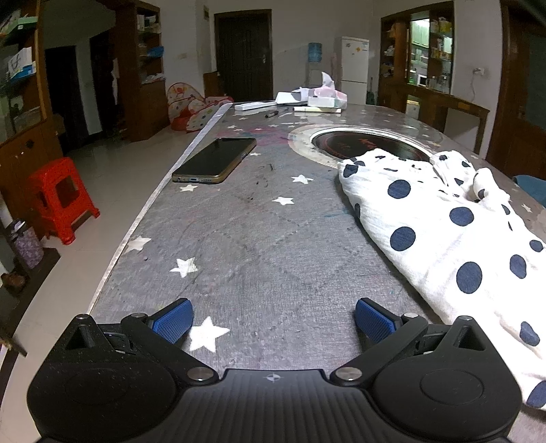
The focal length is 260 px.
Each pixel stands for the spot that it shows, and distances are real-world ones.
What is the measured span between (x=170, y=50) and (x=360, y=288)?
14.511 feet

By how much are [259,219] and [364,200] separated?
99 millimetres

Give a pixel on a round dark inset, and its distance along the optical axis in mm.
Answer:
(362, 145), 442 mm

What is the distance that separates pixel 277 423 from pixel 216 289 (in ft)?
0.445

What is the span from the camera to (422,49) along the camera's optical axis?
9.499ft

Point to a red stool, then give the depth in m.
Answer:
(60, 198), 1.169 m

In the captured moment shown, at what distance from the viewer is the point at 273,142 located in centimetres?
43.2

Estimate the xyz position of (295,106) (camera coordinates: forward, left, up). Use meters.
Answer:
(0.738, -0.067, 0.427)

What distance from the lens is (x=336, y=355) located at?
0.130 m

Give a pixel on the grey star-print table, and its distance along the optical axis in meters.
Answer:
(259, 245), 0.208 meters

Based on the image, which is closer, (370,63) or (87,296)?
(87,296)

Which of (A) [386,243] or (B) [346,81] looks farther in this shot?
(B) [346,81]

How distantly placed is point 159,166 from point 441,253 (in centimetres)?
245.3

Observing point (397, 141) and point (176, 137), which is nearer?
point (397, 141)

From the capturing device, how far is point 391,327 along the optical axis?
0.099 meters

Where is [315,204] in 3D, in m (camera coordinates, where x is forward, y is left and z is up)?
(0.258, -0.042, 0.036)

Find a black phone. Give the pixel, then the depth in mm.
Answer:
[217,164], 333 mm

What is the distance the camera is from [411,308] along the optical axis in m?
0.152

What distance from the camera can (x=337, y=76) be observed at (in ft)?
12.229

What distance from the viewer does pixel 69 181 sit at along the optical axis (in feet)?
4.046

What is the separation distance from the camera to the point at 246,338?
0.465ft
